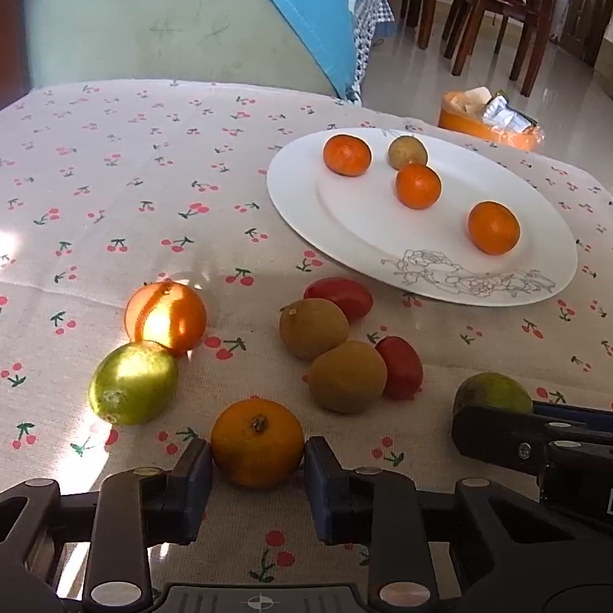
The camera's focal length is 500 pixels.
If the hand sits mid-frame, which side of it, left or right, has more room to spare because of the red fruit at [402, 359]?
Options: left | right
Answer:
left
After rotating the frame by 180°, which direction from the red fruit at [402, 359], right or left, would you look to find the green lime-like fruit at [134, 383]?
Options: right | left
Answer:
right
If you trim the photo inward from its left edge, which gets cut off first, the green lime-like fruit at [134, 383] or the brown-green round fruit at [347, 377]?
Options: the brown-green round fruit | the green lime-like fruit
Answer:
the green lime-like fruit
